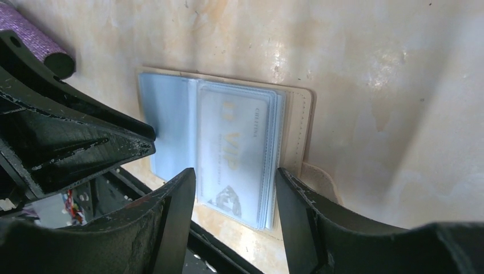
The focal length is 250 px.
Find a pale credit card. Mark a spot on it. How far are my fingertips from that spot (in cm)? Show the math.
Where the fingertips would meet: pixel (235, 172), depth: about 14.9 cm
Pale credit card: pixel (232, 114), depth: about 16.1 cm
Ahead = object depth - fingertip depth = 16.1 - 14.9 = 1.2 cm
Right of the fingertips: about -0.2 cm
Down from the fingertips: about -3.6 cm
Distance = sqrt(ahead^2 + right^2 + down^2) = sqrt(1.2^2 + (-0.2)^2 + (-3.6)^2) = 3.8 cm
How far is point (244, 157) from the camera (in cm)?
16.3
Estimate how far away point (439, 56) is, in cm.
9.7
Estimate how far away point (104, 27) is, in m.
0.244
